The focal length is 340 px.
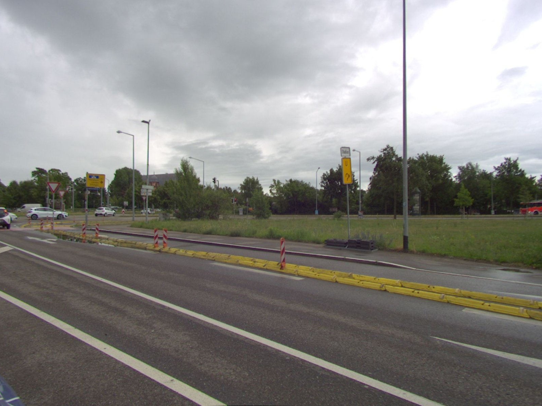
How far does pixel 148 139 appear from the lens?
26309 millimetres

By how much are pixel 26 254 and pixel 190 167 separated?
2449 centimetres

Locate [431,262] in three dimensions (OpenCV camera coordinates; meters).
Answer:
(4.45, 1.60, 9.65)

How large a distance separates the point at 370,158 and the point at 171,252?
44.5m

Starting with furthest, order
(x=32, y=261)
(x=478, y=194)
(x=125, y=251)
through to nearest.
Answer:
1. (x=478, y=194)
2. (x=125, y=251)
3. (x=32, y=261)

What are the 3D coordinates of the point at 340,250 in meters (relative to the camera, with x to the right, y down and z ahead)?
(2.38, 1.58, 11.73)

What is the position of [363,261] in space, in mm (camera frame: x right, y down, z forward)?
(2575, 1591, 9585)

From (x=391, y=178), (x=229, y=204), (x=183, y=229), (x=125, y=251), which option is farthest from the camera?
(x=391, y=178)

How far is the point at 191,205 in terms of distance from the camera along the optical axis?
32195mm

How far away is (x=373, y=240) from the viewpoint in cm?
1213

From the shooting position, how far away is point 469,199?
1943 inches

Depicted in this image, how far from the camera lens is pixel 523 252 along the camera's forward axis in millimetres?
10503

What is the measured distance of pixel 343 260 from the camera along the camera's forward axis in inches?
393

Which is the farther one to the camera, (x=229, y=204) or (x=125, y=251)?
(x=229, y=204)

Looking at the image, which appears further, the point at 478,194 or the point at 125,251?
the point at 478,194

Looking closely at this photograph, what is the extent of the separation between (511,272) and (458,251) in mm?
1478

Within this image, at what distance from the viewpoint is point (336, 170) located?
244 feet

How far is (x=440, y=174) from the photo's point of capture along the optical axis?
7291cm

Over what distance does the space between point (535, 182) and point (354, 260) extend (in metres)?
88.2

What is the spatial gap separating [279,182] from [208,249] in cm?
6510

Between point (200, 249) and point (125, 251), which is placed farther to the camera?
point (200, 249)

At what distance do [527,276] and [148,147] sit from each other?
2451 centimetres

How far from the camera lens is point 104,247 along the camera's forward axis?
1271 centimetres
